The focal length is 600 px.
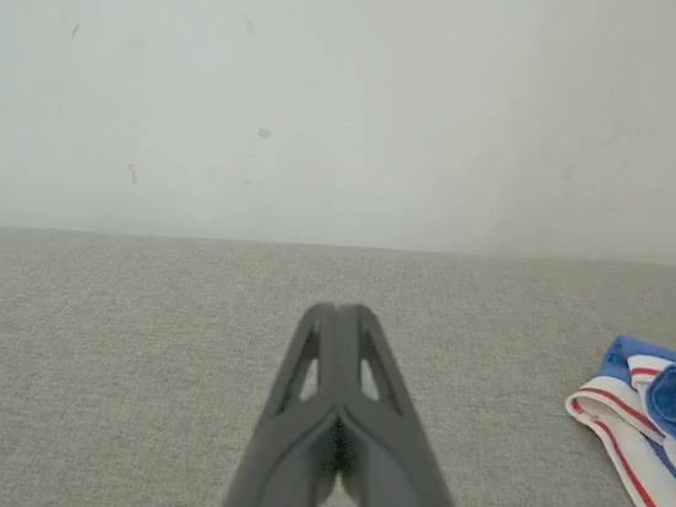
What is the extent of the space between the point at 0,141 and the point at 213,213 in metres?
0.20

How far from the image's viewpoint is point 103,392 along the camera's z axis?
11.10 inches

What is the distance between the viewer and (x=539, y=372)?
0.31 m

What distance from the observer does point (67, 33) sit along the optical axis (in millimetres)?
511

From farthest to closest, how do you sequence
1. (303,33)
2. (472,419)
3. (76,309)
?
(303,33) > (76,309) > (472,419)

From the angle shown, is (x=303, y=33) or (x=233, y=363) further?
(x=303, y=33)

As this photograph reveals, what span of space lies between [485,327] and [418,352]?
50mm

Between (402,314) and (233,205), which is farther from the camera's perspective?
(233,205)

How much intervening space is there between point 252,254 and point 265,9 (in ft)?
0.66

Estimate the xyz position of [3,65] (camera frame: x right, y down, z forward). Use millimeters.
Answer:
(-288, -162, 530)

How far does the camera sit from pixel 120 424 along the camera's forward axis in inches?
10.42

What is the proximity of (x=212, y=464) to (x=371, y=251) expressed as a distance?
0.767 ft

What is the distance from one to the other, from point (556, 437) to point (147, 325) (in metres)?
0.22

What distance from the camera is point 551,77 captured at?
0.49 m

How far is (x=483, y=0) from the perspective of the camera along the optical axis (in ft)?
1.54

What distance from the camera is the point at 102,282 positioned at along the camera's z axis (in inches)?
14.97

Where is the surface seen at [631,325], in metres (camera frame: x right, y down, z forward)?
(0.179, 0.043, 0.363)

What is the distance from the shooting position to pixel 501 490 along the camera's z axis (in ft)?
0.80

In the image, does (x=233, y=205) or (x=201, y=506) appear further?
(x=233, y=205)

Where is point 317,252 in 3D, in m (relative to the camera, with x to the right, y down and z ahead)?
(-0.015, -0.001, 0.442)

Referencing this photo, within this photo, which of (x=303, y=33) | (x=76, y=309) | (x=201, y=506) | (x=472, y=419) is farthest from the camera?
(x=303, y=33)

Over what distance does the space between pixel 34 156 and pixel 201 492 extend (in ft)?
1.46

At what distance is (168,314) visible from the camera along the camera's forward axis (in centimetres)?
34.8
